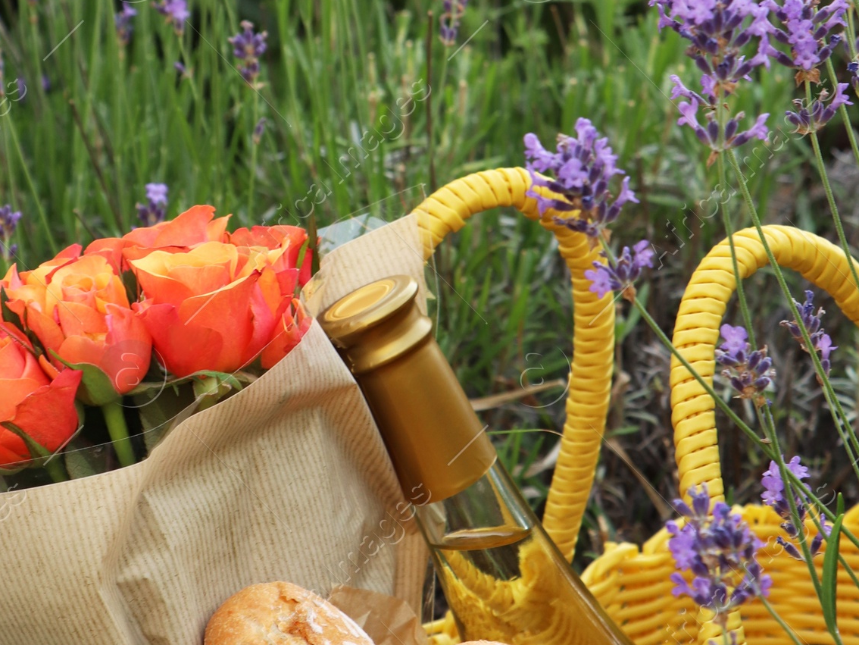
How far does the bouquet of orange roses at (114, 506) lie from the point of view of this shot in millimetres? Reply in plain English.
Looks like 718 mm.
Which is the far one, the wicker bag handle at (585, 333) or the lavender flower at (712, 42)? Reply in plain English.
Looks like the wicker bag handle.
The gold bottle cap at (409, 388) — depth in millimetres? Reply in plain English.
791 mm from the camera.
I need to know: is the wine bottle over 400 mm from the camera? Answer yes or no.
yes
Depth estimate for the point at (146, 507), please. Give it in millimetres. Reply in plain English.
Its depth is about 733 mm.
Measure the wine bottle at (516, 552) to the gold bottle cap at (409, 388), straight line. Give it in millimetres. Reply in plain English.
99 mm
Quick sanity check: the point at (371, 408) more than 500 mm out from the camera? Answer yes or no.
yes
